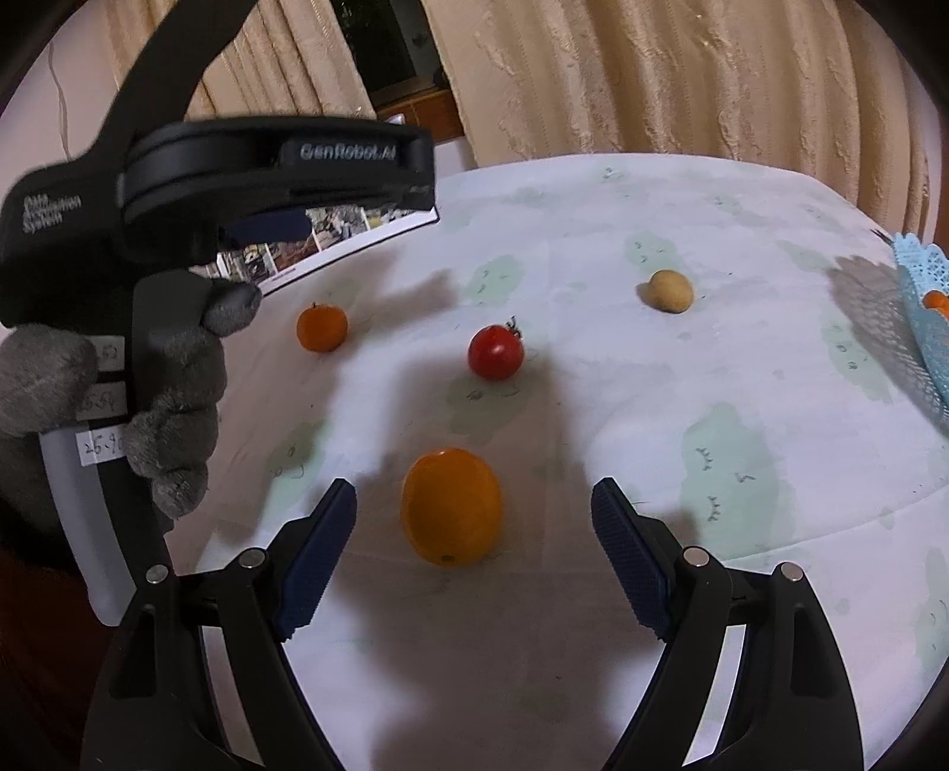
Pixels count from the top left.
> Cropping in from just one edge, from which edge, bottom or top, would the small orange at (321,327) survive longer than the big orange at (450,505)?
bottom
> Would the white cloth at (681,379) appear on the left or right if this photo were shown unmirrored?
right
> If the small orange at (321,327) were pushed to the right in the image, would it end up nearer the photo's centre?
yes
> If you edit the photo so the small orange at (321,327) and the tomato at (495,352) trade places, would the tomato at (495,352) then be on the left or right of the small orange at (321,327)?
left
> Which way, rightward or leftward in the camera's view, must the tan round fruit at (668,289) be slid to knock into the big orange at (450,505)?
leftward
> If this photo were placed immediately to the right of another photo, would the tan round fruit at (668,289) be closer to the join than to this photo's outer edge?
no
